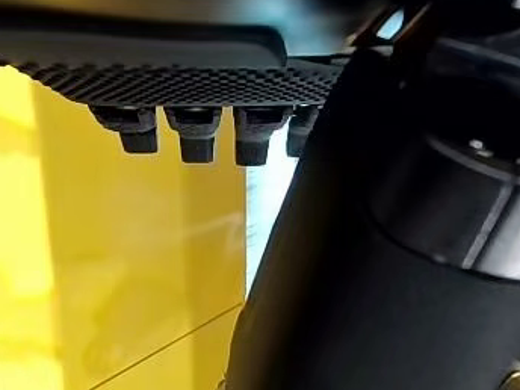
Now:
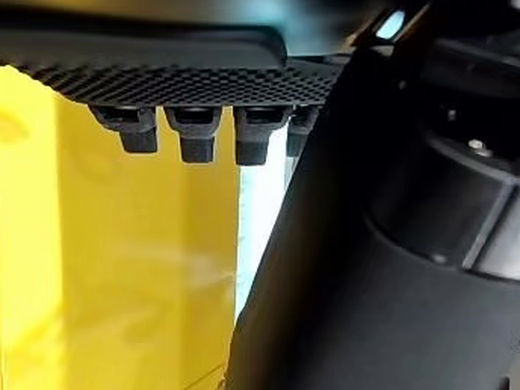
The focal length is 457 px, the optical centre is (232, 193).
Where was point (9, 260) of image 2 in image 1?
out of view
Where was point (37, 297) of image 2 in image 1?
[16, 211]
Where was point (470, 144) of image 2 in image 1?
on the gripper
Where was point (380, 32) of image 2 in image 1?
on the gripper
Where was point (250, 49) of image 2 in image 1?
on the gripper
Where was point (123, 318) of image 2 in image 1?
[120, 246]
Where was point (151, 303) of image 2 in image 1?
[152, 232]
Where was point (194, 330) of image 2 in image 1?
[201, 267]
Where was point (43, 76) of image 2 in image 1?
on the gripper
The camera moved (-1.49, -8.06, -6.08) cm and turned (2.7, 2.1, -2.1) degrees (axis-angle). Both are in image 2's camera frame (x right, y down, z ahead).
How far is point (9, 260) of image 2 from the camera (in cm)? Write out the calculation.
In image 1: out of view, so can't triangulate
Depth ≈ 45.6 cm
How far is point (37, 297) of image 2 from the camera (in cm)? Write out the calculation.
In image 1: (16, 211)
Lens distortion: small
Without the rotation = (16, 211) rotated by (-2.7, -2.1, 2.1) degrees = (-6, 225)
Parallax in y = 225 - 297 = -72 px
Pixels from centre = 225 - 193 = 32 px
Depth = (focal length × move down - pixels from centre × move ahead) / parallax = (457 × (-8.06) - 32 × (-6.08)) / (-72) = (-3683.42 - (-194.56)) / (-72) = -3488.86 / (-72) = 48.5 cm
